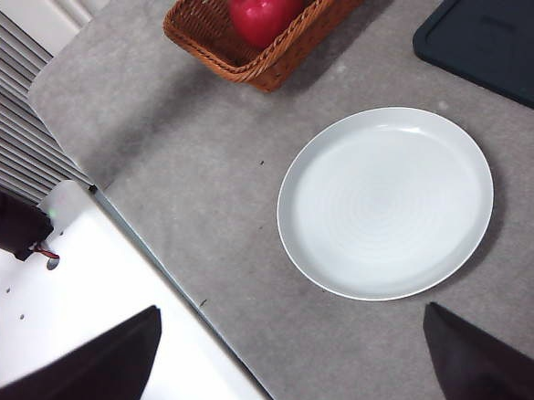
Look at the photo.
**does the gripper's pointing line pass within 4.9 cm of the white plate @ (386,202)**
No.

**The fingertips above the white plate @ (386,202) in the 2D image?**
No.

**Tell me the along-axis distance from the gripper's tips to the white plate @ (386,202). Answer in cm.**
24.6 cm.

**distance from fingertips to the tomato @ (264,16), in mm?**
411 mm.

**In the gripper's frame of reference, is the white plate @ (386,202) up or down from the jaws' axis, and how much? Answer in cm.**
Down 4.9 cm.

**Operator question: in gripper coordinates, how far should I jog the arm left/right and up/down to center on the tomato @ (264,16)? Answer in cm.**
Left 3.1 cm / up 11.3 cm.

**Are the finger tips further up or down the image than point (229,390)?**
Up.

